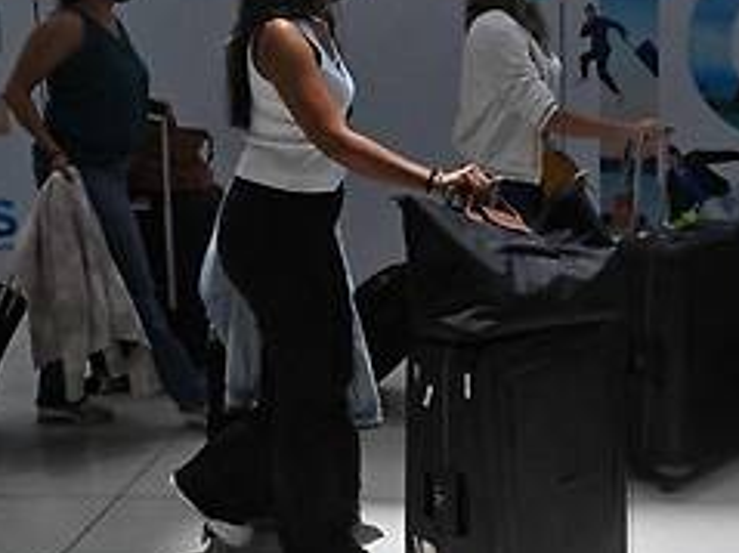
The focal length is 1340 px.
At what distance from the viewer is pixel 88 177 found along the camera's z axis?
4392 mm

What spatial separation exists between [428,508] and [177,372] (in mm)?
2028

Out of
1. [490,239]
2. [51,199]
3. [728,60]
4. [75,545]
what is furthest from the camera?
[728,60]

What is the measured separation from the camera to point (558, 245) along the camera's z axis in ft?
9.09

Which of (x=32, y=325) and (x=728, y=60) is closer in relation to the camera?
(x=32, y=325)

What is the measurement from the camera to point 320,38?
296cm

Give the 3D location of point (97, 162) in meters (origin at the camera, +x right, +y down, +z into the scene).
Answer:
(-0.83, -0.36, 4.39)

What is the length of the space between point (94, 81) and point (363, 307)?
3.54ft

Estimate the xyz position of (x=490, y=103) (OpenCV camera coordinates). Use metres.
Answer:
(0.34, -0.49, 3.74)

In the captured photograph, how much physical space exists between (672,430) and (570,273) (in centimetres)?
127

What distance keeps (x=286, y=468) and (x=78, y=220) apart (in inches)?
61.1

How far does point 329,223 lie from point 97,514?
1311 mm

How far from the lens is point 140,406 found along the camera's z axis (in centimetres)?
488

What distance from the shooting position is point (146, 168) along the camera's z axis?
4766 mm

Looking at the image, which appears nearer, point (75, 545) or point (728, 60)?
point (75, 545)

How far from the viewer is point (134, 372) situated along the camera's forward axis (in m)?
4.59

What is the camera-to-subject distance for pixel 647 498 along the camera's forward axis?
3.73 meters

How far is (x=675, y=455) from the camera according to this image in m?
3.77

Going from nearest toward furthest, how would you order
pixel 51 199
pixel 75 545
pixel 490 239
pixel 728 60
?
pixel 490 239 → pixel 75 545 → pixel 51 199 → pixel 728 60

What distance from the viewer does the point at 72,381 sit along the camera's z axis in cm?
454

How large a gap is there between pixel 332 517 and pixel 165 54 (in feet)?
11.0

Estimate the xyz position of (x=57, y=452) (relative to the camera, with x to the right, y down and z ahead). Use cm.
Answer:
(-95, 55, 445)
